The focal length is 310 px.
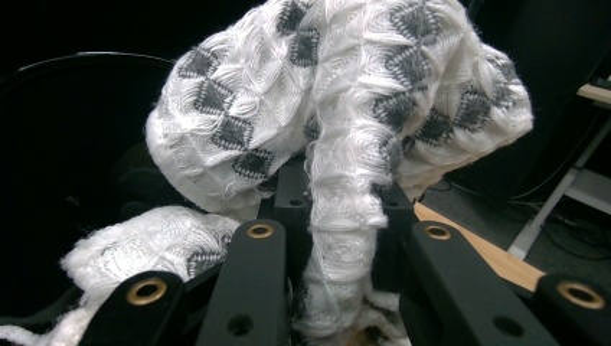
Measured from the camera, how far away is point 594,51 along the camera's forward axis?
1066 millimetres

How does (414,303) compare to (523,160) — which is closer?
(414,303)

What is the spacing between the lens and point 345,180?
0.233 feet

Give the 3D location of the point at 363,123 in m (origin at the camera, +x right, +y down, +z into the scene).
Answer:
(0.013, -0.011, 0.070)

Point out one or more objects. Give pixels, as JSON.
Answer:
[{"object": "cloth", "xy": [324, 94]}]

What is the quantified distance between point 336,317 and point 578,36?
1.501m

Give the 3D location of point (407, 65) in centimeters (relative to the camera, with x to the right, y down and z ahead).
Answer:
(2.3, -2.4, 7.0)

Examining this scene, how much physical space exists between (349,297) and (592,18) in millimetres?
1491

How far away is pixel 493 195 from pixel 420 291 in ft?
5.531

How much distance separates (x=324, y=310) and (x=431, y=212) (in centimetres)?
44.0

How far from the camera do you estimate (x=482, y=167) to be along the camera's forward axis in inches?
60.24

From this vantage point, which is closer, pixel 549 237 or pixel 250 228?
pixel 250 228

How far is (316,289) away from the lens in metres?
0.075

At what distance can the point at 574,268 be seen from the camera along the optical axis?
136.0 centimetres

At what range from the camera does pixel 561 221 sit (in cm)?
159.2

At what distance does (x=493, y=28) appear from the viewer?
137.8 cm

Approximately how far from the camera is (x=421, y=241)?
0.070m

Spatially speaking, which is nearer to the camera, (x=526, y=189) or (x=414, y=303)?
(x=414, y=303)
